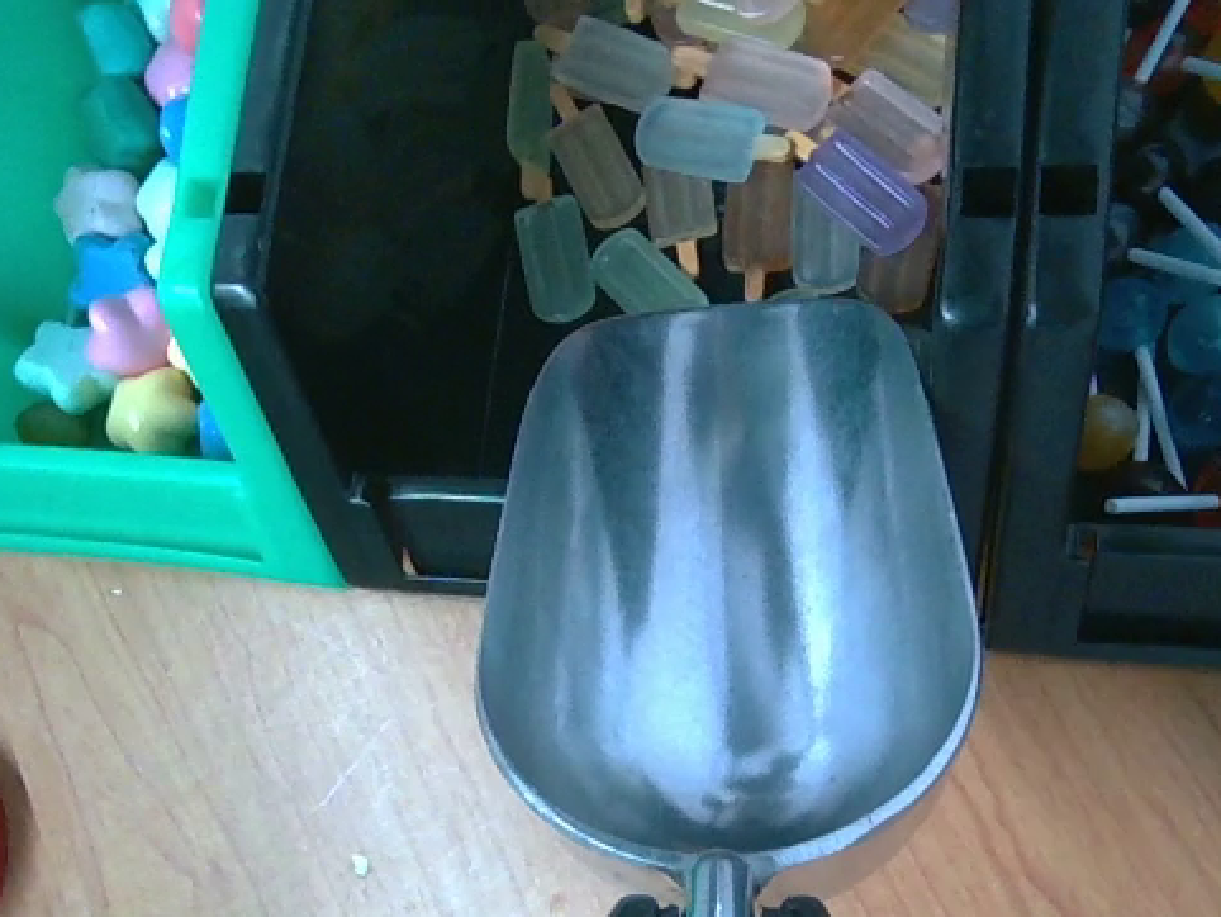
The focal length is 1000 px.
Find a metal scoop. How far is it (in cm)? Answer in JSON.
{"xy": [730, 647], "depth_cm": 11.8}
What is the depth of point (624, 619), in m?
0.120
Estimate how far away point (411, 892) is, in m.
0.219
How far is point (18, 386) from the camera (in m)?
0.239
